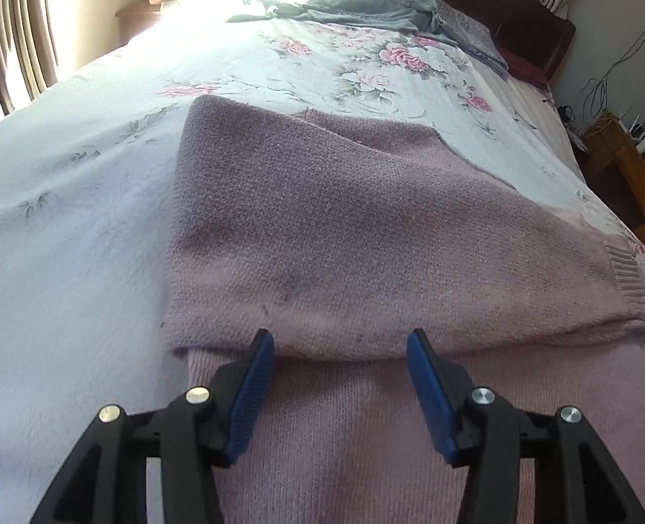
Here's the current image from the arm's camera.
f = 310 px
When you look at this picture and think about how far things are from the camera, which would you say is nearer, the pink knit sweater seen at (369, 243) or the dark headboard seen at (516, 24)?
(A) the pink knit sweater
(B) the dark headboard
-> A
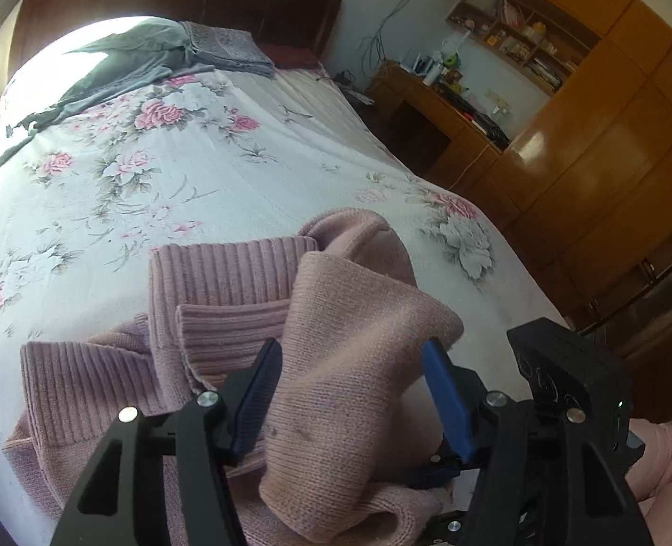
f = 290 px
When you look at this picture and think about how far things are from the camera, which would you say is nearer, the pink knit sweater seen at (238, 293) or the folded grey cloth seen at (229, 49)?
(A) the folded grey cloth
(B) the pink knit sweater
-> B
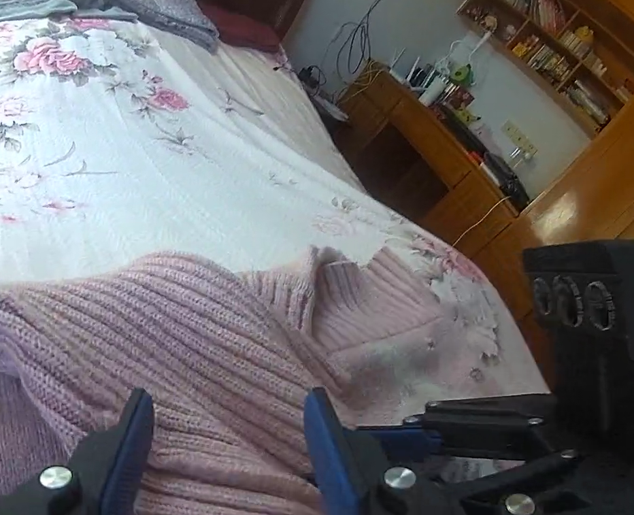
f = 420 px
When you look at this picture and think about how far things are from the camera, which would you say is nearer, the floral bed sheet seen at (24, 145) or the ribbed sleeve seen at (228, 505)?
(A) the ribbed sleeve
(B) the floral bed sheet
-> A
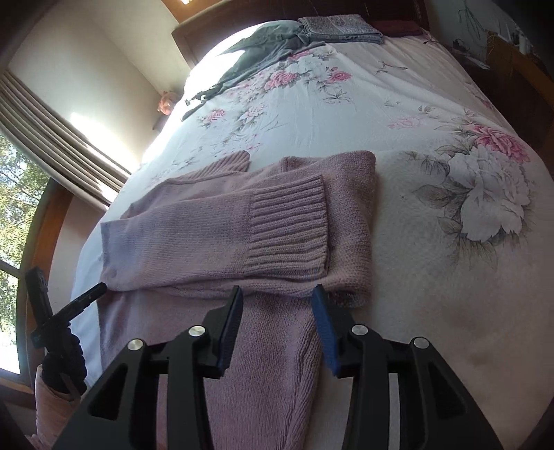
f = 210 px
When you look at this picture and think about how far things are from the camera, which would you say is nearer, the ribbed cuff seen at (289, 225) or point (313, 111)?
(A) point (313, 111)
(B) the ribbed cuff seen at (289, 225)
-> B
